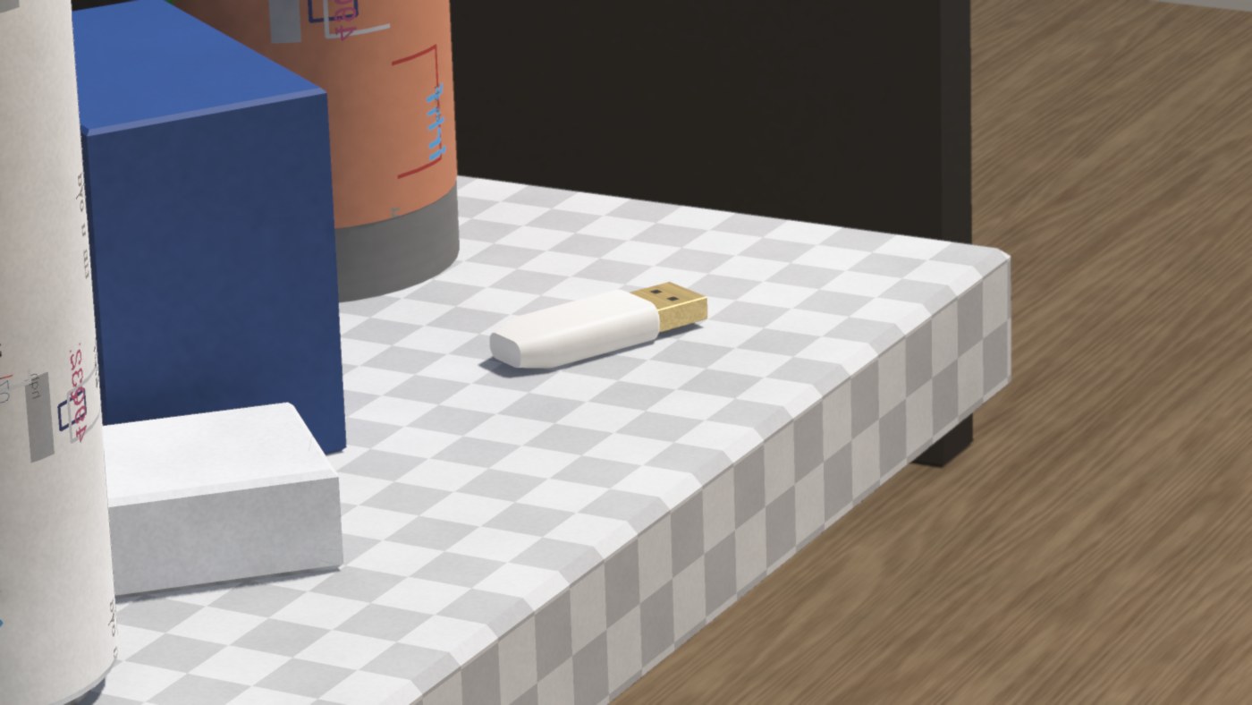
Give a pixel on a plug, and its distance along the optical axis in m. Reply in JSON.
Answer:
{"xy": [595, 326], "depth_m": 0.845}

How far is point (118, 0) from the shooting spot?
0.899m

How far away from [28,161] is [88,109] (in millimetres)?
107

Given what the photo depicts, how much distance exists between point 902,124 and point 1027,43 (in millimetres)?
1022

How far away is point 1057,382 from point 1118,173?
0.473 meters

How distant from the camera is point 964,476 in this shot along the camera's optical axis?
301.0 cm

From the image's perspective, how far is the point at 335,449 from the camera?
806 mm

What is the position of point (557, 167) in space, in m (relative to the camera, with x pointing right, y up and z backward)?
(-0.046, 0.124, -3.088)

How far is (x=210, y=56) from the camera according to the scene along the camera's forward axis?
805mm

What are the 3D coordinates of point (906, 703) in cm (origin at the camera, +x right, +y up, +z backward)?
(16.3, -20.4, -267.6)

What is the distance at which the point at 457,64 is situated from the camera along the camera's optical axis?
3100mm

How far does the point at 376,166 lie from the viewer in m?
0.876

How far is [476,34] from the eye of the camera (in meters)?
3.085

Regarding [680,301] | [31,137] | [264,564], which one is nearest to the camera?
[31,137]

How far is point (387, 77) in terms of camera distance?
0.872 meters

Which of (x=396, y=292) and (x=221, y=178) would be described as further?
(x=396, y=292)

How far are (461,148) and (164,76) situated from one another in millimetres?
2328

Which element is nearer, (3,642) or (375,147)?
(3,642)
